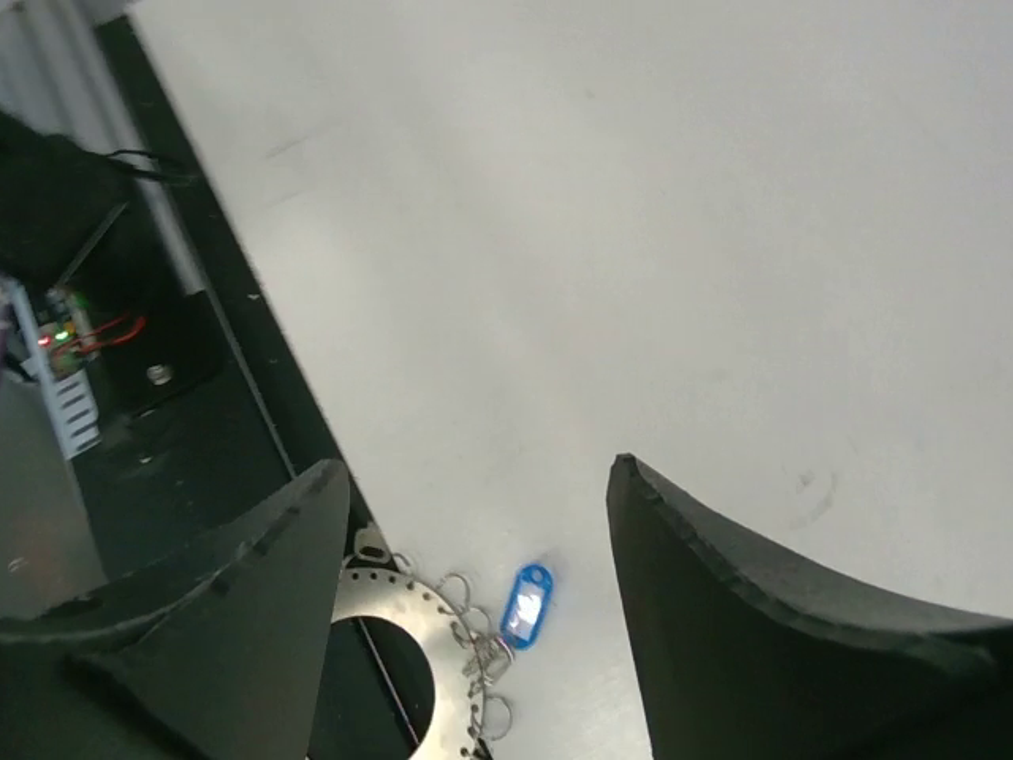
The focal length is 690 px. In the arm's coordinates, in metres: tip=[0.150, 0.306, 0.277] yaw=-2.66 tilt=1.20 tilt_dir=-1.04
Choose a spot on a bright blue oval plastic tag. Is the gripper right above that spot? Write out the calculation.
Bright blue oval plastic tag: at (529, 605)
Where the gripper would land: (538, 557)
Gap right in the image ≈ -0.006 m
Gap up in the image ≈ -0.026 m
Image right, in the arm's axes = (cos(yaw), sin(yaw)) = (cos(-2.66), sin(-2.66)) = (-0.886, -0.463)
Image up, in the arm's axes = (-sin(yaw), cos(yaw)) = (0.463, -0.886)
Move = gap right × image right + gap up × image up = -0.006 × (-0.886, -0.463) + (-0.026) × (0.463, -0.886) = (-0.007, 0.026) m
New position = tip + move = (0.150, 0.306) + (-0.007, 0.026) = (0.143, 0.332) m
Length of the move = √((-0.007)² + 0.026²) = 0.027 m
Lined up (within 0.02 m)? 0.027 ≥ 0.02, so no
